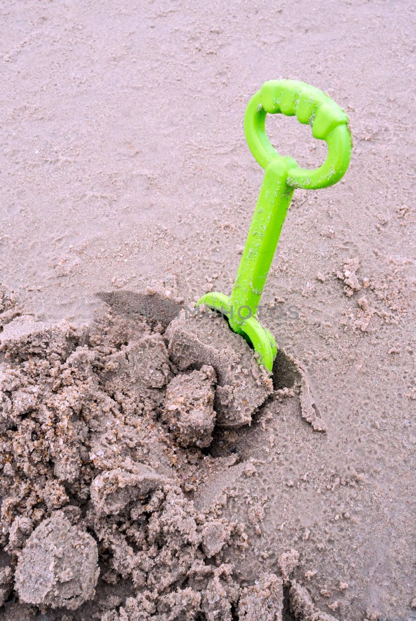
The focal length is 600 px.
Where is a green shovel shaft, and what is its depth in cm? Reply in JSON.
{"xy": [261, 239], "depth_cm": 50.4}
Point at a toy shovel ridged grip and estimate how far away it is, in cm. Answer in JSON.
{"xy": [307, 114], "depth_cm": 43.3}
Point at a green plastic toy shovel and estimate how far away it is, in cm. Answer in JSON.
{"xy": [279, 197], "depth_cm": 47.9}
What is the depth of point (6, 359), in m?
0.537
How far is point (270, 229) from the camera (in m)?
0.498
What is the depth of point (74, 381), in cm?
52.6
